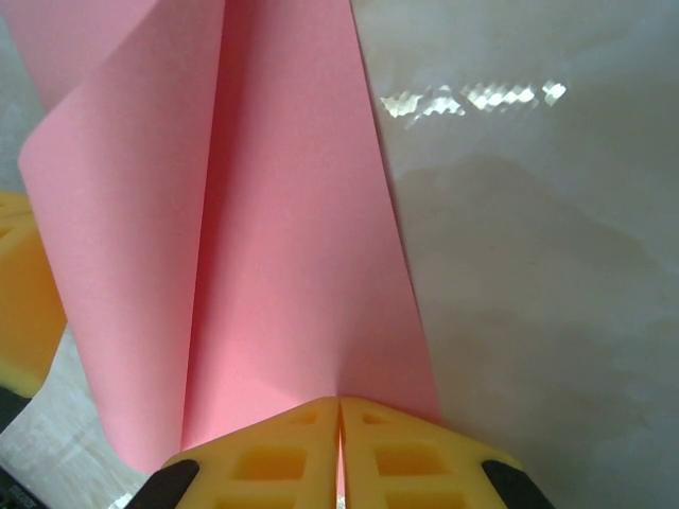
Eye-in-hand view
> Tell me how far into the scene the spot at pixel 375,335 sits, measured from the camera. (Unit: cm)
7.6 cm
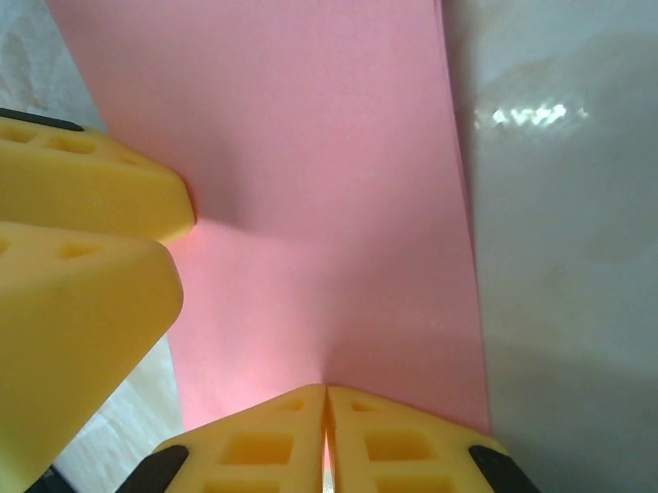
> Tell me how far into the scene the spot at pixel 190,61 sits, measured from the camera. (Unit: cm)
8.5 cm
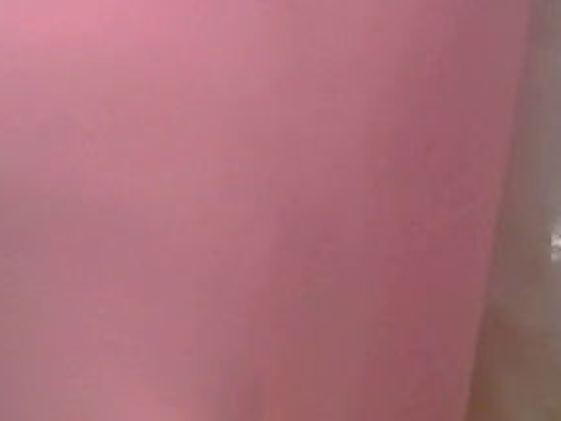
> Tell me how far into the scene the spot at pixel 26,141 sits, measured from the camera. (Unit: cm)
12.9 cm
